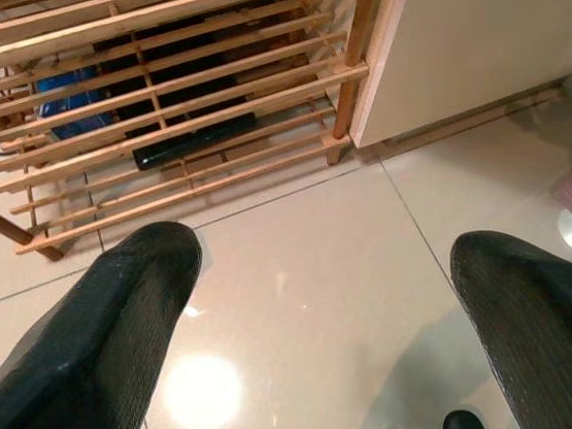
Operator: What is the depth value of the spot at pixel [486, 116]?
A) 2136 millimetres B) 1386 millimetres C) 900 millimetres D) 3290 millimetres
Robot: C
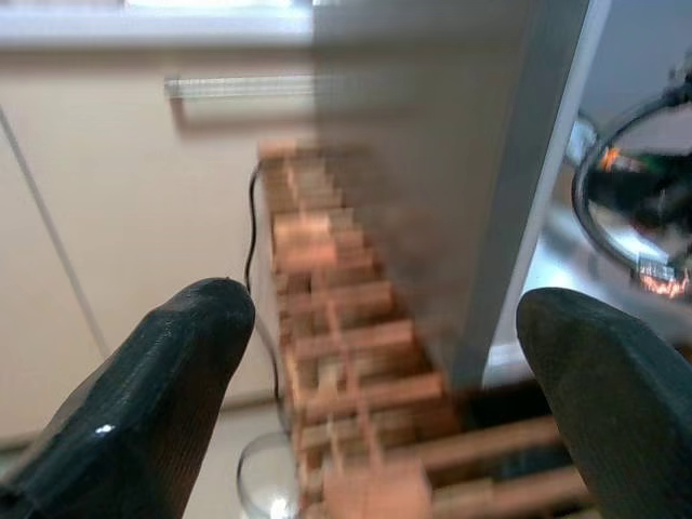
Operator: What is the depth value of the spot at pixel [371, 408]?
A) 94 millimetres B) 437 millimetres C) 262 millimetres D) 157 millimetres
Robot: C
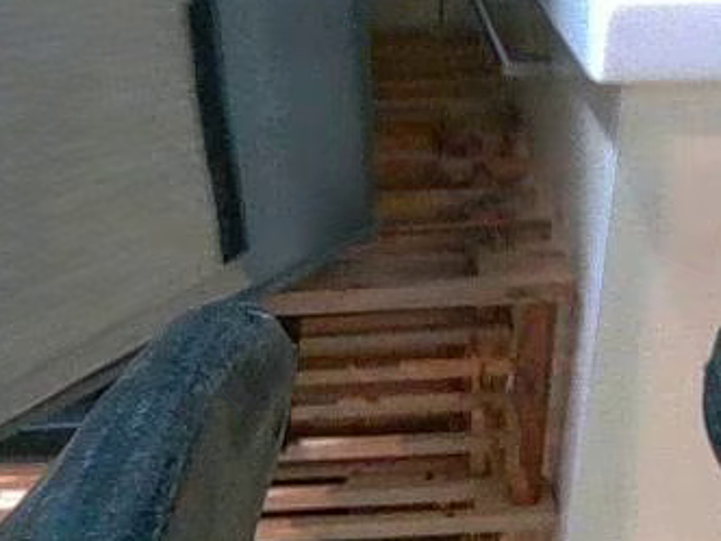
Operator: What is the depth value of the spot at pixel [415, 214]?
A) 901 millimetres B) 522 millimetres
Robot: B
